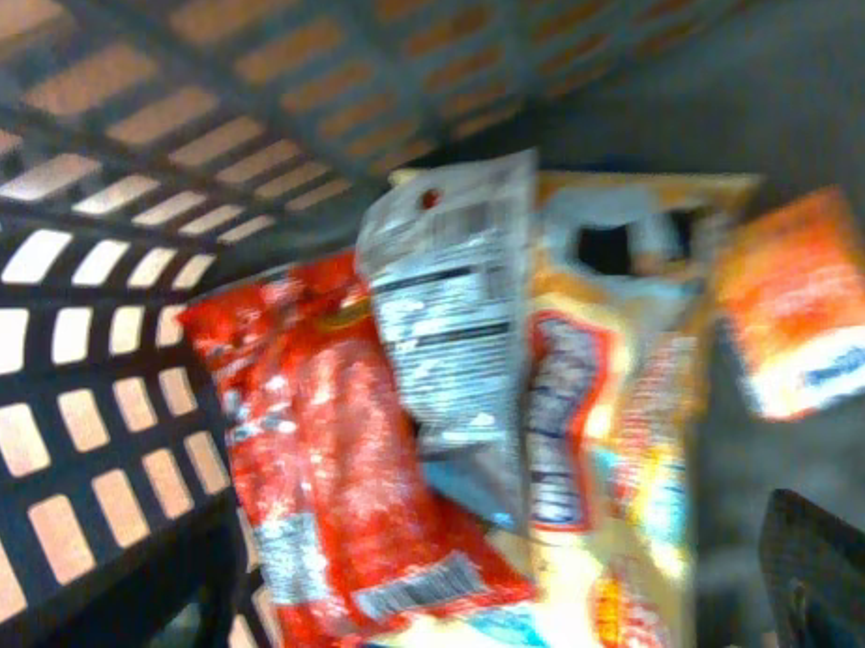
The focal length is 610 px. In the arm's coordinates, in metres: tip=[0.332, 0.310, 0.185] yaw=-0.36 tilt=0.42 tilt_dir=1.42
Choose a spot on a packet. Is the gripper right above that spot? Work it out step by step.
Packet: at (444, 227)
Spot straight below the gripper: (535, 394)
Offset right in the picture ≈ -0.033 m
Offset up in the picture ≈ 0.058 m
Picture right, in the arm's axes = (cos(yaw), sin(yaw)) = (cos(-0.36), sin(-0.36)) = (0.936, -0.352)
Picture up, in the arm's axes = (-sin(yaw), cos(yaw)) = (0.352, 0.936)
Move = offset right × picture right + offset up × picture up = -0.033 × (0.936, -0.352) + 0.058 × (0.352, 0.936) = (-0.010, 0.066) m
Target = tip + move = (0.332, 0.310) + (-0.010, 0.066) = (0.322, 0.376) m
Distance to move = √((-0.010)² + 0.066²) = 0.067 m
Lined up (within 0.02 m)? 0.067 ≥ 0.02, so no
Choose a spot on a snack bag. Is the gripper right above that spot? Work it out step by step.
Snack bag: at (815, 330)
Spot straight below the gripper: (535, 394)
Offset right in the picture ≈ 0.102 m
Offset up in the picture ≈ 0.022 m
Picture right, in the arm's axes = (cos(yaw), sin(yaw)) = (cos(-0.36), sin(-0.36)) = (0.936, -0.352)
Picture up, in the arm's axes = (-sin(yaw), cos(yaw)) = (0.352, 0.936)
Move = offset right × picture right + offset up × picture up = 0.102 × (0.936, -0.352) + 0.022 × (0.352, 0.936) = (0.103, -0.015) m
Target = tip + move = (0.332, 0.310) + (0.103, -0.015) = (0.435, 0.295) m
Distance to move = √(0.103² + (-0.015)²) = 0.104 m
Lined up (within 0.02 m)? 0.104 ≥ 0.02, so no
